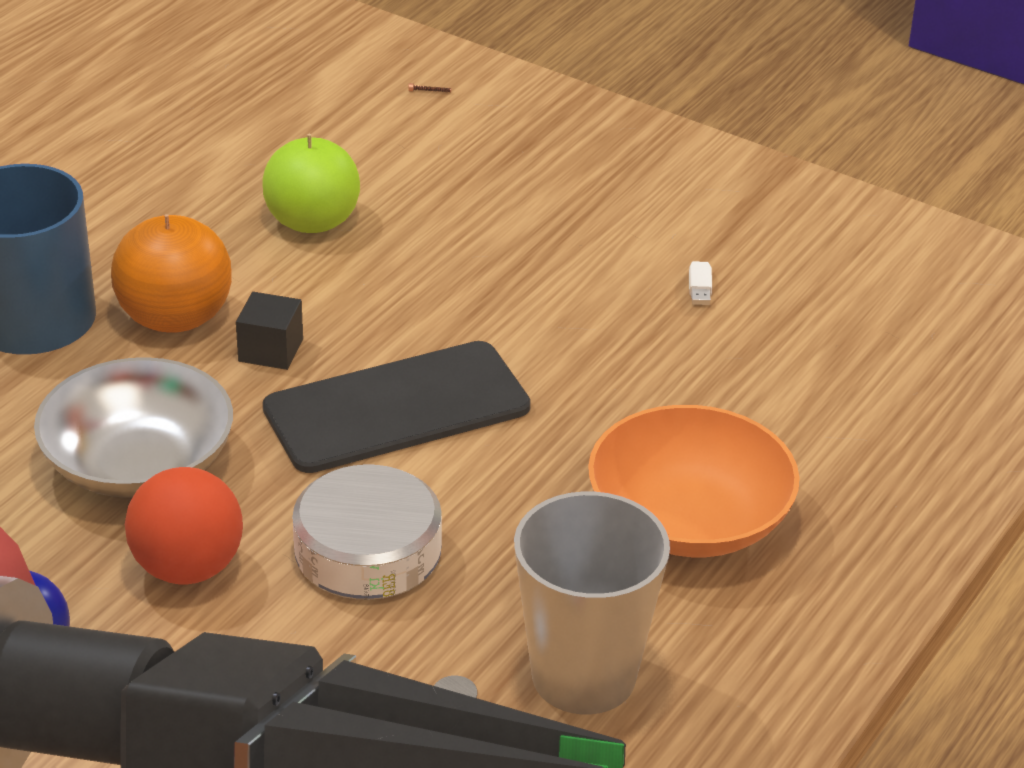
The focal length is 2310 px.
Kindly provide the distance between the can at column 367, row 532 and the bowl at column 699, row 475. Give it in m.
It's about 0.22 m.
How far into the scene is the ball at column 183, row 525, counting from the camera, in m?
Roughly 1.27 m.
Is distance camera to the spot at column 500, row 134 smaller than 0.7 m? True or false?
false
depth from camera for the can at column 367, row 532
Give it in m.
It's about 1.30 m away.
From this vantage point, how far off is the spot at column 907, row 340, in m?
Roughly 1.51 m from the viewpoint.
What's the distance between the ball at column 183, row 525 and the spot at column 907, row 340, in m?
It's about 0.51 m.
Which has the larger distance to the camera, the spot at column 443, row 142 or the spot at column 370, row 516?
I'd go with the spot at column 443, row 142.
